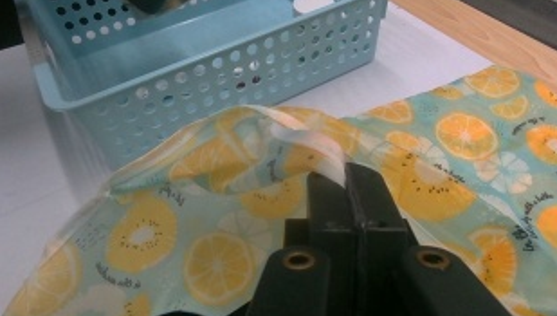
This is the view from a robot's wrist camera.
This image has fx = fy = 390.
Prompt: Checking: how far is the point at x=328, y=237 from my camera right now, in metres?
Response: It's about 0.079 metres away.

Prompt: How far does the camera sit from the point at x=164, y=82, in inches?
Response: Roughly 11.5 inches from the viewpoint.

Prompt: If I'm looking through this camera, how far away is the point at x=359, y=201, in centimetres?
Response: That's 8.9 centimetres.

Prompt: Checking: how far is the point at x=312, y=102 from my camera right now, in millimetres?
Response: Somewhere near 369 millimetres.

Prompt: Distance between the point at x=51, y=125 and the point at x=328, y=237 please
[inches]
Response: Roughly 15.1 inches.

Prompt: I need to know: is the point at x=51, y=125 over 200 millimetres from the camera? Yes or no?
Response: Yes

